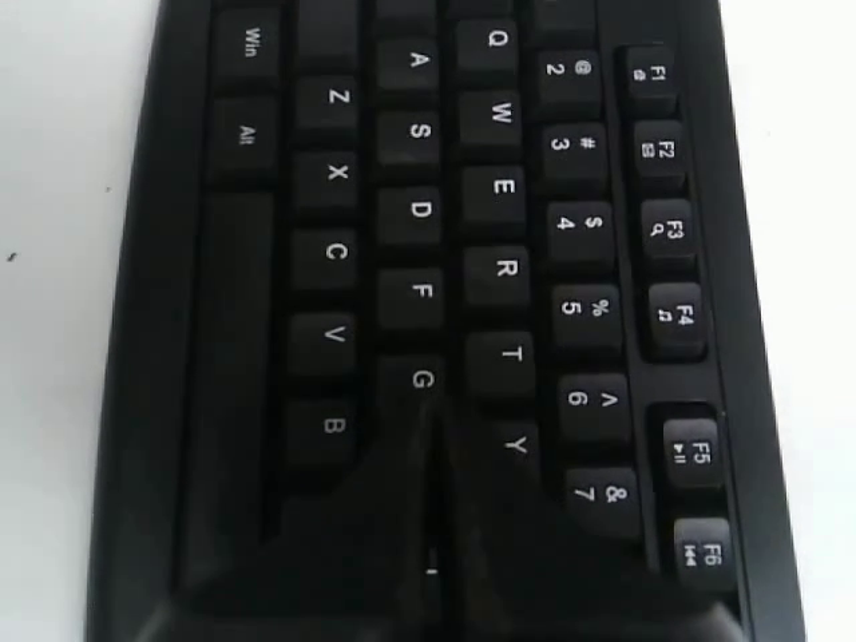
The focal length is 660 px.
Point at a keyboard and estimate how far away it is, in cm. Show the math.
Pixel: (474, 201)
Endpoints: (114, 321), (759, 321)
Apparent span = 759 − 114 = 645 px
Physical span ≈ 14.4 cm
Distance from the camera = focal length × physical span / apparent span = 660 × 14.4 / 645 = 14.7 cm
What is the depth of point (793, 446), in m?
0.157
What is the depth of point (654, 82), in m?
0.155
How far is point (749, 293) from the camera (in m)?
0.146
